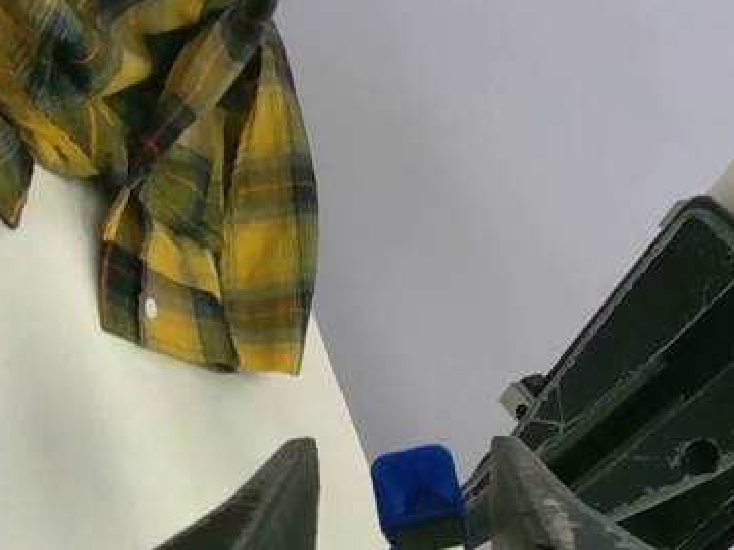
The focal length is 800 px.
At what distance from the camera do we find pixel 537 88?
30.32 inches

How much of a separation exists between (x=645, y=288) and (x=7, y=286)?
1.019 ft

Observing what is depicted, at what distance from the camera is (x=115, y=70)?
45.2 centimetres

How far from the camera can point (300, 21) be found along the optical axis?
0.86 metres

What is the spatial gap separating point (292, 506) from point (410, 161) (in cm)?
71.1

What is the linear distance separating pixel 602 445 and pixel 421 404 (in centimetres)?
59.6

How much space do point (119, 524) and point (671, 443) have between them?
0.29 m

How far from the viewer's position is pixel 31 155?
0.44 m

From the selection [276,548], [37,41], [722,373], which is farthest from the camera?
[37,41]

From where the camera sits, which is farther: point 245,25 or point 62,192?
point 245,25

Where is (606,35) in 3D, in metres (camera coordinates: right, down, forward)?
(0.224, -0.223, 0.753)

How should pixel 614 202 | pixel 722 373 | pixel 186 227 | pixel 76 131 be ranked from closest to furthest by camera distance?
pixel 722 373, pixel 76 131, pixel 186 227, pixel 614 202

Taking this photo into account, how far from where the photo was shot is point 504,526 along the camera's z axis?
0.12 meters

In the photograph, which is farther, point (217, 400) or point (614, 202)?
point (614, 202)

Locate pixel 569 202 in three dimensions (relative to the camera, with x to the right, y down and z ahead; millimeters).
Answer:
(192, -68, 751)

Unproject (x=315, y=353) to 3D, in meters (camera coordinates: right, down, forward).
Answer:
(-0.045, 0.070, 0.707)

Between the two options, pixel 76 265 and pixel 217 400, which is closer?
pixel 76 265

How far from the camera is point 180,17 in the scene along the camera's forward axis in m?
0.52

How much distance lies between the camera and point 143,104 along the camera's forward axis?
1.664ft

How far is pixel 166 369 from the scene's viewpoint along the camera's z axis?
48.3cm

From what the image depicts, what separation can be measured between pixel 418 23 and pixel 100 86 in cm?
44.1

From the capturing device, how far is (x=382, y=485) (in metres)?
0.12

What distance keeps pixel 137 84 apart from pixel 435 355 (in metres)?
0.40
